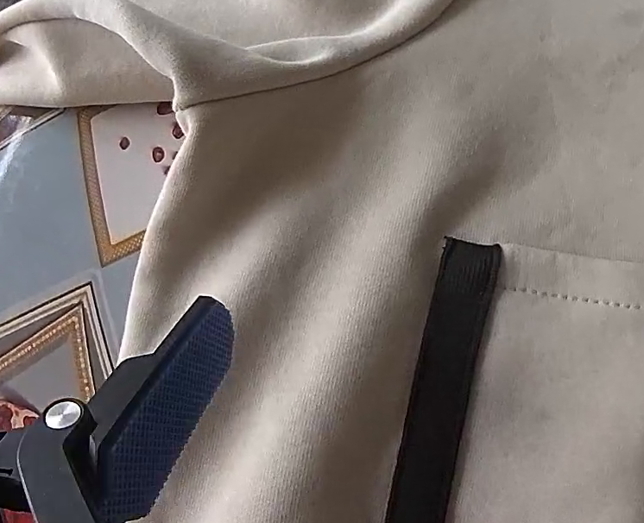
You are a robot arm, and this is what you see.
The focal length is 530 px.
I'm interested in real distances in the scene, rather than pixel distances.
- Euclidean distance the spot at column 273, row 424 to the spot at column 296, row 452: 0.010 m
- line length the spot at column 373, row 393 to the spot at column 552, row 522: 0.062 m
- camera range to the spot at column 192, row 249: 0.160 m
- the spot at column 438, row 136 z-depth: 0.149 m
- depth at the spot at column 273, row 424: 0.142 m
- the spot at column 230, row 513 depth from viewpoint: 0.135 m
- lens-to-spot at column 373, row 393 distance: 0.141 m
